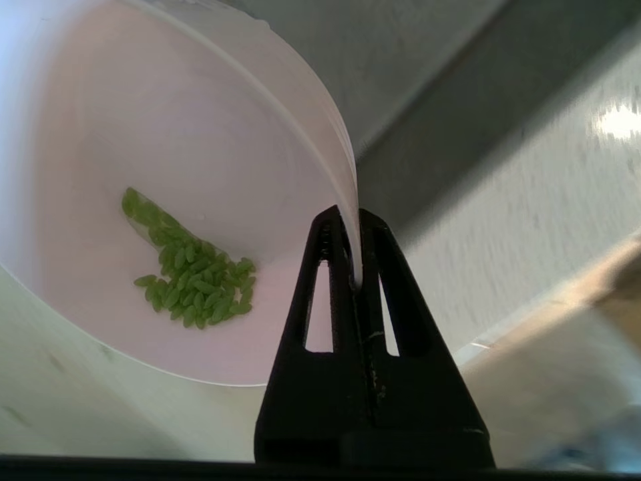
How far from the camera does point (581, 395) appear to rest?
143.9cm

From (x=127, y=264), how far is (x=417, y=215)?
7.63 inches

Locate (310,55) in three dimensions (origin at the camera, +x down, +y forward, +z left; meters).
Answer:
(-0.190, 0.440, 0.011)

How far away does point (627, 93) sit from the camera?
9.32 inches

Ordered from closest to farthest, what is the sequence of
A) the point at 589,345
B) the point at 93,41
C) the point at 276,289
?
the point at 93,41 → the point at 276,289 → the point at 589,345

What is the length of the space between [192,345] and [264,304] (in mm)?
31

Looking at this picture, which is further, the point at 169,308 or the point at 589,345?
the point at 589,345

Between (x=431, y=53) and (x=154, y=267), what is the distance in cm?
36.6

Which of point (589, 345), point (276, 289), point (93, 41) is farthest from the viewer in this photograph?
point (589, 345)

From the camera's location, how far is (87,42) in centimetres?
12.4

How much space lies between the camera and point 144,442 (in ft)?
1.363

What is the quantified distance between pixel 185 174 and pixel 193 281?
0.135ft

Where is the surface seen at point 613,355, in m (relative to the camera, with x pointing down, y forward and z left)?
(0.364, 1.367, -0.927)

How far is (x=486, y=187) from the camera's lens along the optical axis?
266 millimetres

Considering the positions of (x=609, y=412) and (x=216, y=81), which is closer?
(x=216, y=81)

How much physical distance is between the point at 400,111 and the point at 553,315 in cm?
115.8

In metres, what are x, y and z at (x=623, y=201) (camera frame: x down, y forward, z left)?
(-0.023, 0.259, -0.181)

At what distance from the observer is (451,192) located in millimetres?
279

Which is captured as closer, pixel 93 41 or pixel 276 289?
pixel 93 41

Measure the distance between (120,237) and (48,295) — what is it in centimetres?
3.2

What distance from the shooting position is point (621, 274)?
50.12 inches

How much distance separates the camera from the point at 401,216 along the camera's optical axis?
0.312 m

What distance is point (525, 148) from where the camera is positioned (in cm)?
25.5
